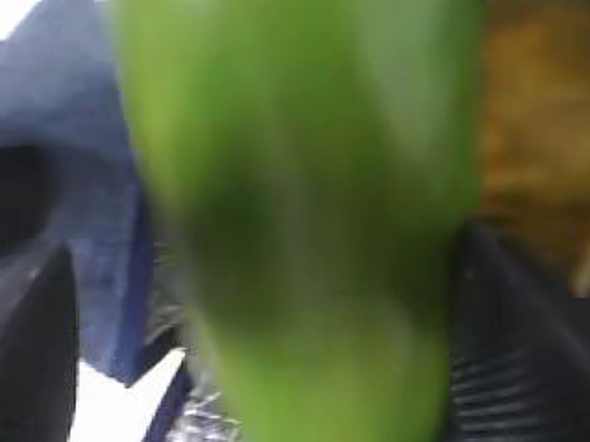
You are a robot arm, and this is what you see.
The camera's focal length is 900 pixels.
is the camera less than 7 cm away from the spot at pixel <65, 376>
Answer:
nope
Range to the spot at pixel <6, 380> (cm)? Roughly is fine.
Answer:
9 cm
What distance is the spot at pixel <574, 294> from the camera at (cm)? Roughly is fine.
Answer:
10 cm
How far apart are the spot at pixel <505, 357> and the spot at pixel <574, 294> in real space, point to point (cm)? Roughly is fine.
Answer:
1 cm
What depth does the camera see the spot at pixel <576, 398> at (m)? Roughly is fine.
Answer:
0.09 m
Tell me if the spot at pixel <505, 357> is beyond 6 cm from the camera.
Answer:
yep
